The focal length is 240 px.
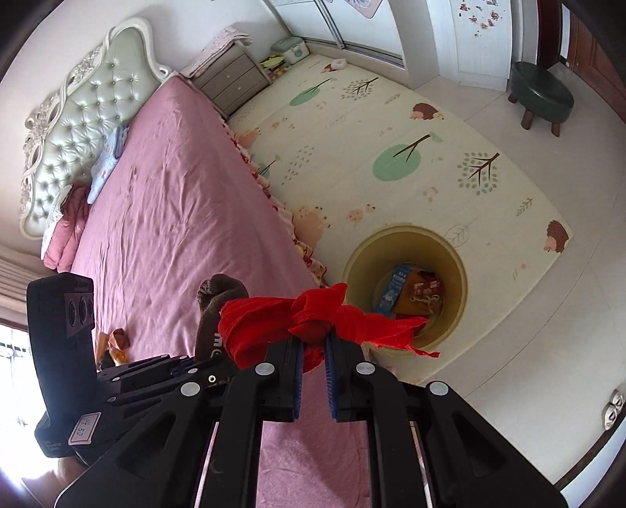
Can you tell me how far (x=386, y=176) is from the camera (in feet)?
2.732

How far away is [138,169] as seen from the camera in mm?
696

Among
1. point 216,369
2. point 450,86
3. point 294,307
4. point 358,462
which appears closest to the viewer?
point 294,307

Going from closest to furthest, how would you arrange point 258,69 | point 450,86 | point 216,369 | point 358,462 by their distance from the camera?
point 216,369 < point 358,462 < point 450,86 < point 258,69

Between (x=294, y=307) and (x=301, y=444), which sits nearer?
(x=294, y=307)

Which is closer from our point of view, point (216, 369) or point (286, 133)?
point (216, 369)

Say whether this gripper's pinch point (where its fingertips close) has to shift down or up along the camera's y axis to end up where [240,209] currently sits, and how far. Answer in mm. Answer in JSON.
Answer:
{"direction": "up", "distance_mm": 143}

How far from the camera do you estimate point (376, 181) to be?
846 millimetres

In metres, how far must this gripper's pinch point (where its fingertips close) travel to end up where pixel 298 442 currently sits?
0.203

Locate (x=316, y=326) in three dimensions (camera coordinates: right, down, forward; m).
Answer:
(0.002, 0.028, 0.103)

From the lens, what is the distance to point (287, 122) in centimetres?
113.8

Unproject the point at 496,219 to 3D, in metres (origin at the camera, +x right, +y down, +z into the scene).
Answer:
(0.625, -0.145, 0.626)

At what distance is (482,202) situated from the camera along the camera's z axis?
65.9cm

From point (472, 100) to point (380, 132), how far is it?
0.532 m

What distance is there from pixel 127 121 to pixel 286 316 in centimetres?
199.5

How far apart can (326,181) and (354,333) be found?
88.8cm

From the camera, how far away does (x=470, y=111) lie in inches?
29.19

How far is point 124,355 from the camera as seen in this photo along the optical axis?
17.24 inches

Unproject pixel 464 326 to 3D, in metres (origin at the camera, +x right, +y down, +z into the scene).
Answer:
(0.469, 0.194, 0.611)

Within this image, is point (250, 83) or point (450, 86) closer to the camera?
point (450, 86)

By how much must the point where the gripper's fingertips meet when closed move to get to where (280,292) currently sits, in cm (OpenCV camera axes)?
(-5.0, 1.1, 24.9)

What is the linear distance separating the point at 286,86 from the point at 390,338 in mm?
1669

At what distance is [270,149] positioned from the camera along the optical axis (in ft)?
3.680

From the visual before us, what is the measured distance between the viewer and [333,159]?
0.950 meters

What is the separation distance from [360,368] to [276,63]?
1957 mm

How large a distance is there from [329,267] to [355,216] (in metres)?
0.208

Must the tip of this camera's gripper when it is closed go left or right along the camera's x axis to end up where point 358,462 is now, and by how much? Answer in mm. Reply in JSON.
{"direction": "right", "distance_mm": 60}
